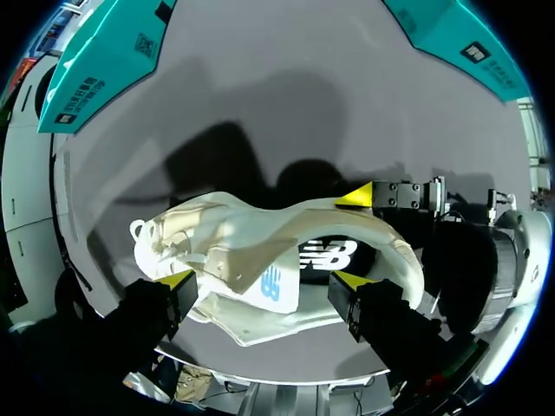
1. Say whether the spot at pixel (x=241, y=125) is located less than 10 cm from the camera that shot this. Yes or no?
no
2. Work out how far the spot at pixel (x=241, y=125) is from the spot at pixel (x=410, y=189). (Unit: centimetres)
17.6 cm
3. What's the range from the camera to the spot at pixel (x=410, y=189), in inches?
It's about 4.5 in away.
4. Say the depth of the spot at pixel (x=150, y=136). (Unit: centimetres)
I'd estimate 20.4 cm.
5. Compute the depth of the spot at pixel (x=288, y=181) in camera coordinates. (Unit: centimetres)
It's roughly 18.8 cm from the lens.
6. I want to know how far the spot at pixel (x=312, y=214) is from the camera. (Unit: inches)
4.7 in from the camera.
